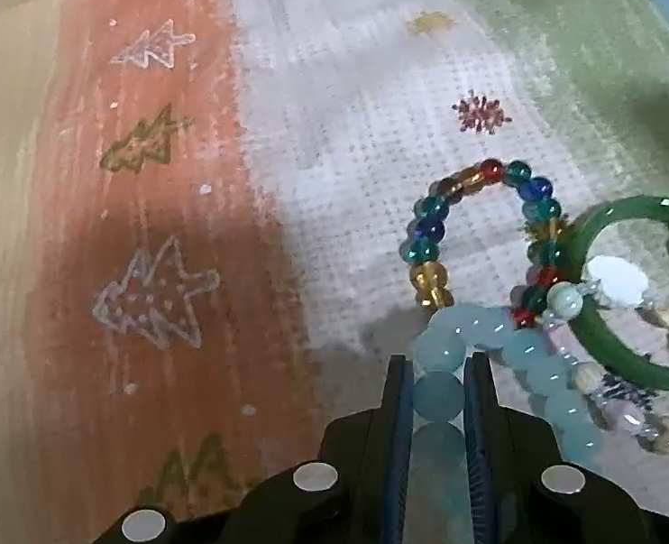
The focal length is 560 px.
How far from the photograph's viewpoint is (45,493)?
0.143 metres

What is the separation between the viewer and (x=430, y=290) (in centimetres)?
16.9

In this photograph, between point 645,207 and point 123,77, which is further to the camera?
point 123,77

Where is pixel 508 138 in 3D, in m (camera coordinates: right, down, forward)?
(0.065, -0.051, 0.200)

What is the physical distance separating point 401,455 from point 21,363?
5.52 inches

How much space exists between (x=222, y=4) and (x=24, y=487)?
23.2 cm

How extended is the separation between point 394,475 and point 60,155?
0.645 ft

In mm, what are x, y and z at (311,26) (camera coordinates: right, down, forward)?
(-14, -113, 240)

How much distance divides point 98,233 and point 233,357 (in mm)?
73

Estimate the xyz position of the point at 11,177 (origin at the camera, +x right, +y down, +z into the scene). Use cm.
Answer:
(-14.3, -3.8, 20.9)

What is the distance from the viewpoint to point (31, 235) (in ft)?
0.629

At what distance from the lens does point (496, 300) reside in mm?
166

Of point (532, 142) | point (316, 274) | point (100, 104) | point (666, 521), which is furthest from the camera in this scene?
point (100, 104)

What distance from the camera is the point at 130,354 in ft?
0.541

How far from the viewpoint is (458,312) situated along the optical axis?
0.435ft

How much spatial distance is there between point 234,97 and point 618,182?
6.14 inches

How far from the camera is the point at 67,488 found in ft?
0.472

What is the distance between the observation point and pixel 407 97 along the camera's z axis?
0.695 ft

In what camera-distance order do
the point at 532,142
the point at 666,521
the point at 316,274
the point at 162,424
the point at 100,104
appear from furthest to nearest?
the point at 100,104 → the point at 532,142 → the point at 316,274 → the point at 162,424 → the point at 666,521

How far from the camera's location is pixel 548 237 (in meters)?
0.176

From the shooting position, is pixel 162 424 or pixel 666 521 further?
pixel 162 424

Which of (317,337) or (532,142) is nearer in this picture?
(317,337)

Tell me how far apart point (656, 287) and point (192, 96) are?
194 mm
